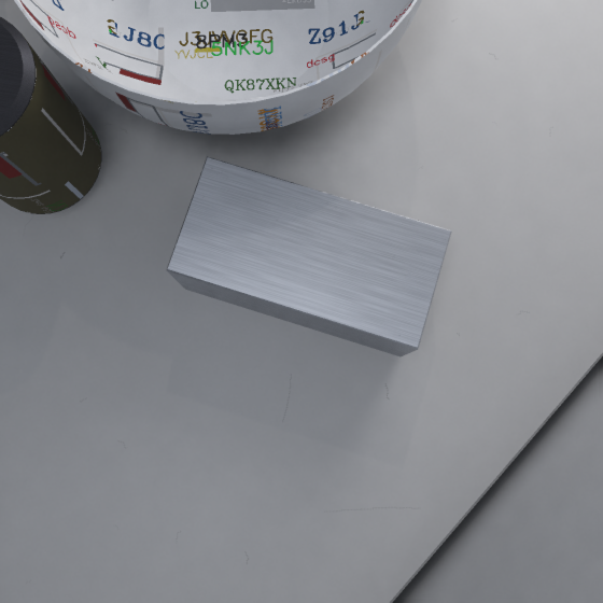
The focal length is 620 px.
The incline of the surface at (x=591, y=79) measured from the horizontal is 0 degrees.
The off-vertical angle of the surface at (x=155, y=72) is 52 degrees.
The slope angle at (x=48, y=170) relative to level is 90 degrees.
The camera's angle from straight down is 9 degrees.
